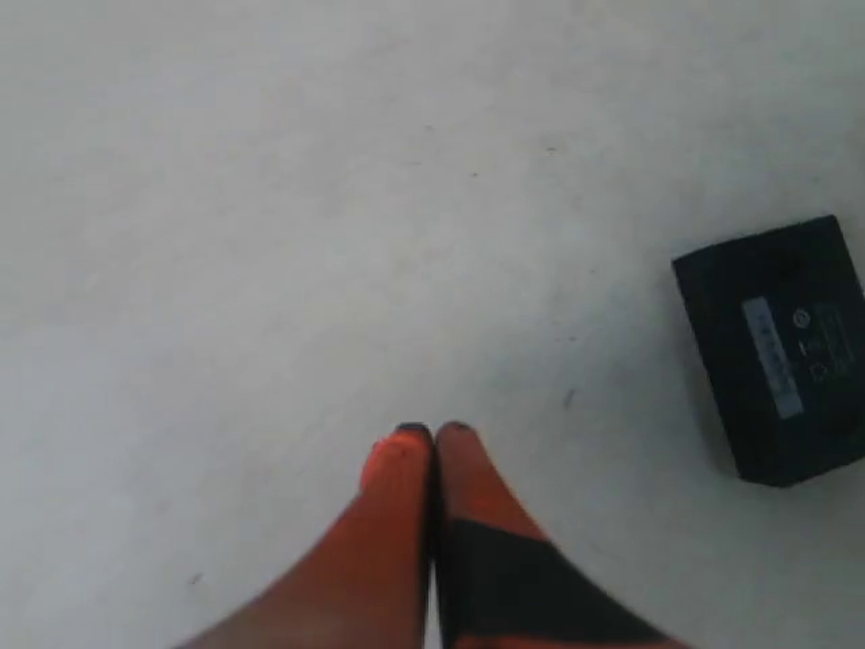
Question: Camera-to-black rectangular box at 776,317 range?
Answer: about 0.223m

